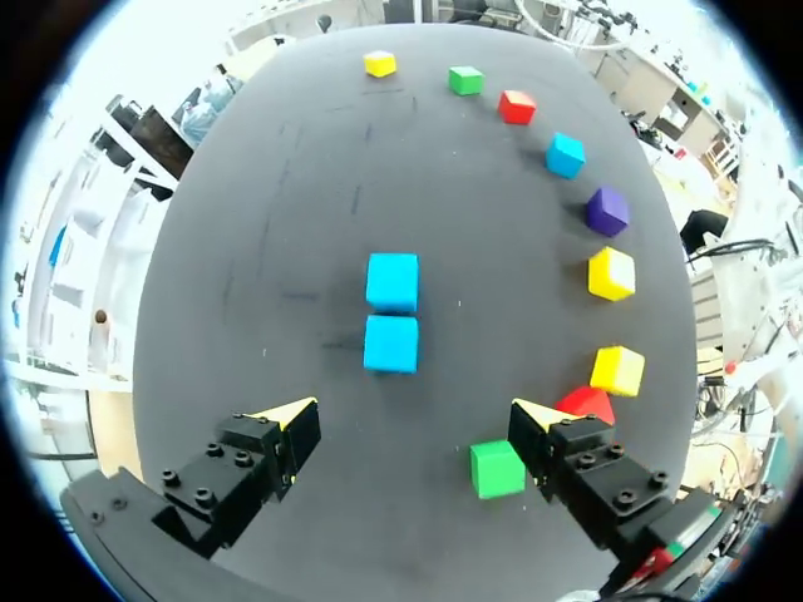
1. If you start at the green cube at (497, 467) and move toward the resting blue cube at (392, 289) in the picture, do you go down or up?
up
2. To bring the resting blue cube at (392, 289) to the purple cube at (606, 210), is the motion to the right or to the left in the image?
right
3. Would you say the resting blue cube at (392, 289) is wider than 7 centimeters?
nope
4. Image-space vertical direction needed to move the purple cube at (606, 210) onto the green cube at (497, 467): up or down?
down
